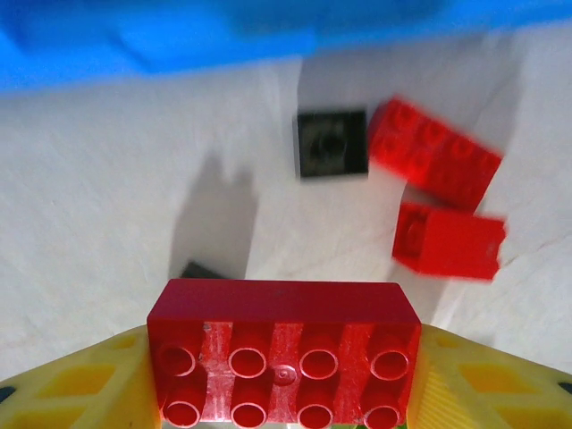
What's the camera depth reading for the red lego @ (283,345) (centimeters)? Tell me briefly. I'd estimate 8.0 cm.
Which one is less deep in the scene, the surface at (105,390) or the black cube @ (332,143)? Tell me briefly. Looks like the surface at (105,390).
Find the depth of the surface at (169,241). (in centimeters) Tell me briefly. It's about 18.0 cm away.
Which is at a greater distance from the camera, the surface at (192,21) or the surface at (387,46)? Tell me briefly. The surface at (387,46).
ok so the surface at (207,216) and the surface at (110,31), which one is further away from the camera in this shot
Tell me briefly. The surface at (207,216) is the farther one.
